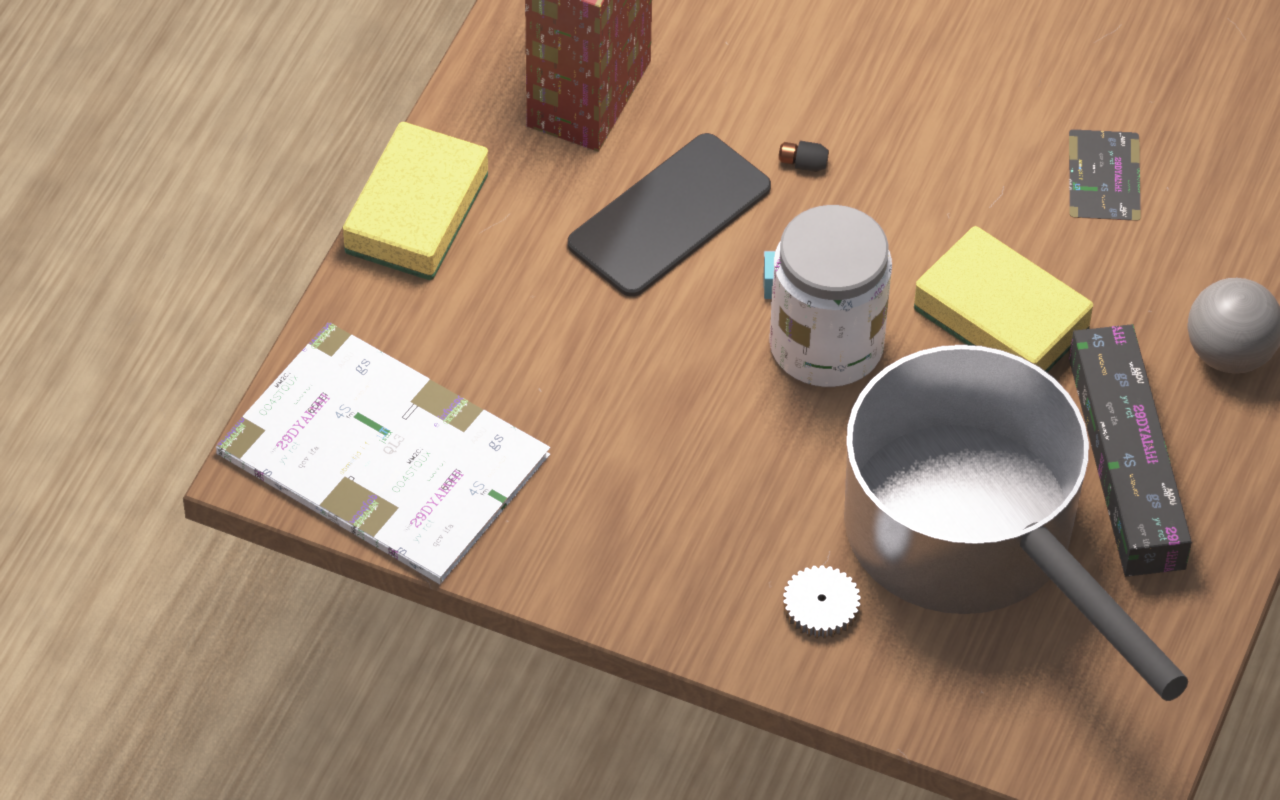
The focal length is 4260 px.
I'd like to know the distance between the box at 1129,451 and the sponge at 1001,301. [m] Leave out the unit. -> 0.16
How far is the pot at 978,493 from me, looking through this camera in m? Leave out the unit. -> 3.09
How far apart, point to point, are the surface at 1246,704 and the pot at 978,493 in m? Leave out the unit. -> 0.82
Estimate depth: the surface at 198,658. [m] Leave out the unit. -> 3.83
If I'm looking through this camera, how far away is the sponge at 1001,301 in m? Leave out the unit. -> 3.15
Now find how far the surface at 468,202 is from the surface at 198,658. [m] Leave out the unit. -> 0.77
